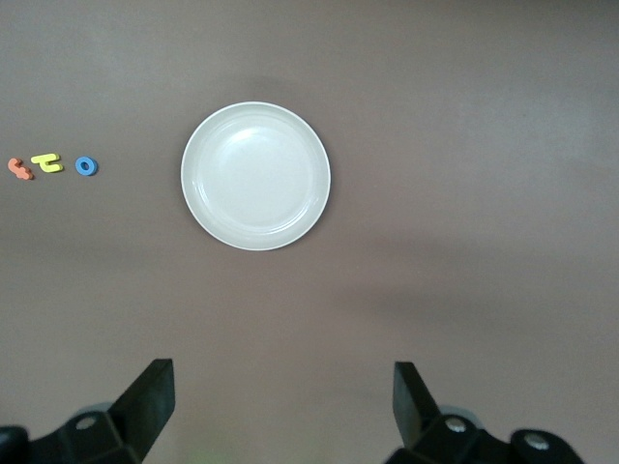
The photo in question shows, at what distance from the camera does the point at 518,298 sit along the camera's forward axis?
1.894ft

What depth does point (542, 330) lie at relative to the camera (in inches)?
23.25

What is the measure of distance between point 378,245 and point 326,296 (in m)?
0.110

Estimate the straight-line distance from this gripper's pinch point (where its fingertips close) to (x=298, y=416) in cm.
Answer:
51.1

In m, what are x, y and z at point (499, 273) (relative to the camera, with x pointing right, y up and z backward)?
(0.286, -0.060, -0.567)

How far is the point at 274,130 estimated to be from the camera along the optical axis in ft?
1.647

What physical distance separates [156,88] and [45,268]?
1.019 ft

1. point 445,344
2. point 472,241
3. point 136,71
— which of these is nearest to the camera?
point 136,71

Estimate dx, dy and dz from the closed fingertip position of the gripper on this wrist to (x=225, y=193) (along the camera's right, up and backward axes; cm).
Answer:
(-10.9, 11.5, -35.8)

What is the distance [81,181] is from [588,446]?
3.016 feet

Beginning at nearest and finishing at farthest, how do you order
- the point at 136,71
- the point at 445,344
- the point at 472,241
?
the point at 136,71
the point at 472,241
the point at 445,344

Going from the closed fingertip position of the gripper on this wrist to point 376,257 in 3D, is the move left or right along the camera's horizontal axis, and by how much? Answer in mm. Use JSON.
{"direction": "right", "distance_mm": 107}

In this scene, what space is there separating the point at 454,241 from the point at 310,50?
33.5 centimetres

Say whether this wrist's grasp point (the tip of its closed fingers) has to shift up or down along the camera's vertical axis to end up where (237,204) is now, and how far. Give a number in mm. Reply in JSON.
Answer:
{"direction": "up", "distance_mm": 101}

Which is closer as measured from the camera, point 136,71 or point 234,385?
point 136,71

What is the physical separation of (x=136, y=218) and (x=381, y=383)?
0.454m

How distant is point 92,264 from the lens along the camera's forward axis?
0.547m

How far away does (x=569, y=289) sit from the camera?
57.7 centimetres

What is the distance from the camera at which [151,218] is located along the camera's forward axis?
1.750ft

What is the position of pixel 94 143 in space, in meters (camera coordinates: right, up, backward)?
(-0.297, 0.123, -0.506)

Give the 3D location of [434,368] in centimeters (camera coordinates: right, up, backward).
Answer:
(19.8, -21.8, -60.0)

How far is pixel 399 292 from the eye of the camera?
568mm

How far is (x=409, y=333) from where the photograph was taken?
0.584 metres

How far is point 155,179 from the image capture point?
52.1 centimetres

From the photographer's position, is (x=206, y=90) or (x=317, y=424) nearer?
(x=206, y=90)

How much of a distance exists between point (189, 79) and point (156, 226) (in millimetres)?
208

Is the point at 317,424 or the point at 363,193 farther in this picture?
the point at 317,424
